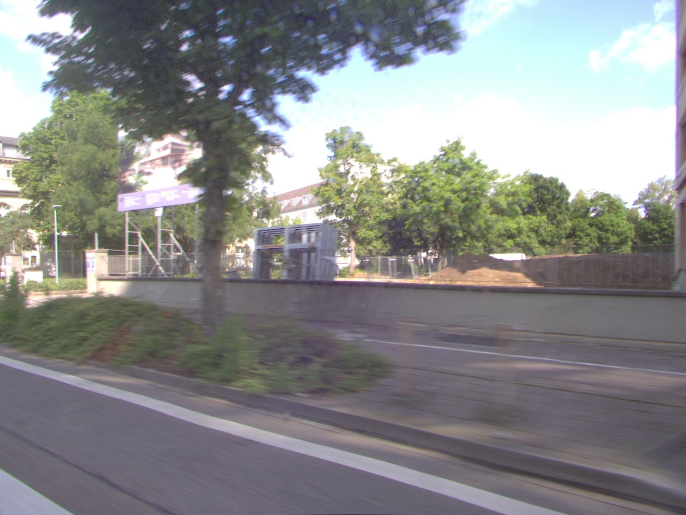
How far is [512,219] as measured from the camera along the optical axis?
63060 mm

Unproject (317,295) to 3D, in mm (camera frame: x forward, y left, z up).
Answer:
(10587, 644, -922)

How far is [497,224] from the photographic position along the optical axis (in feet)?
192

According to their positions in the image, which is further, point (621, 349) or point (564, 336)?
point (564, 336)

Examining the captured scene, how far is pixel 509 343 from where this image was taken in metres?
7.76

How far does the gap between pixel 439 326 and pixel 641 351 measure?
11.5 ft

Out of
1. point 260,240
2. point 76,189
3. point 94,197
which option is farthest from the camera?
point 94,197

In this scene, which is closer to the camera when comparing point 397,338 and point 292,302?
point 397,338

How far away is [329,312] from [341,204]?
30511mm

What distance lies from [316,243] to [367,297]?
3475 mm

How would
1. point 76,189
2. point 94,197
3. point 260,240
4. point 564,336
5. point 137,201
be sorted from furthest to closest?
1. point 94,197
2. point 76,189
3. point 137,201
4. point 260,240
5. point 564,336

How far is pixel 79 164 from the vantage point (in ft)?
83.7

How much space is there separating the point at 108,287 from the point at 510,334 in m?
14.3

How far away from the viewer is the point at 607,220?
71276 millimetres

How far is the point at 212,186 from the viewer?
290 inches

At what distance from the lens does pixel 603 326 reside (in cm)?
723

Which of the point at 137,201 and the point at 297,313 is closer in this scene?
the point at 297,313

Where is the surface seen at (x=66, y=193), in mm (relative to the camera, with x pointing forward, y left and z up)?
(29973, 19420, 4305)

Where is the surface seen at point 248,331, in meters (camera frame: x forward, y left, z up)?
(6.60, 1.47, -1.12)

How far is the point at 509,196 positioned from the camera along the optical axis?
214 feet

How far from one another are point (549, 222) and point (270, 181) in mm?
47998

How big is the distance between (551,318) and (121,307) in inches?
324

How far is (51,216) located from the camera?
99.6 feet
